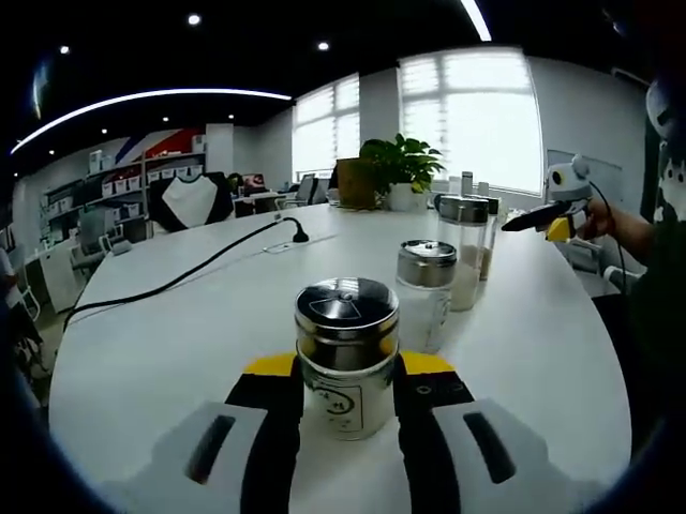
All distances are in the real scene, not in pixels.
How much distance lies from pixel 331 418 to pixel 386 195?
3.242 ft

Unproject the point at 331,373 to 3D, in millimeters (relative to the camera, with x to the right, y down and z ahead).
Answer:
(-7, 45, 78)

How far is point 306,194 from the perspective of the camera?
88.77 inches

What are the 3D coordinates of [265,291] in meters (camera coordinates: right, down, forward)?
(-0.110, 0.048, 0.274)

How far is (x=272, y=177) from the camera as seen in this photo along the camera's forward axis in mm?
4543

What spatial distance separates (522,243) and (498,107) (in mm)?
2190

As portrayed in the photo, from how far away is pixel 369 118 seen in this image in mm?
2662

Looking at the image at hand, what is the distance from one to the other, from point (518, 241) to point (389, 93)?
2.763 metres

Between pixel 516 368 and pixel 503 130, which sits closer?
pixel 516 368

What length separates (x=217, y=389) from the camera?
12.3 cm

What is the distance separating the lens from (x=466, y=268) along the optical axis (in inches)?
8.09

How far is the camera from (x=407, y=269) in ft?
0.483

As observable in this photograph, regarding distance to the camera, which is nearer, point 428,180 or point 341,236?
point 341,236

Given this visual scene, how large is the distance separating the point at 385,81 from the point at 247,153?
3.584 m

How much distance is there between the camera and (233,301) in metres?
0.248

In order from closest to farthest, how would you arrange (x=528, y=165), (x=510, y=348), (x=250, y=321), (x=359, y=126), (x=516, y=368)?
(x=516, y=368)
(x=510, y=348)
(x=250, y=321)
(x=528, y=165)
(x=359, y=126)

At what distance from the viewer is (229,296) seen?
0.260 metres

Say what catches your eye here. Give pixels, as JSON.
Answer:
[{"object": "steel-lidded glass seasoning bottle", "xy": [345, 357]}]
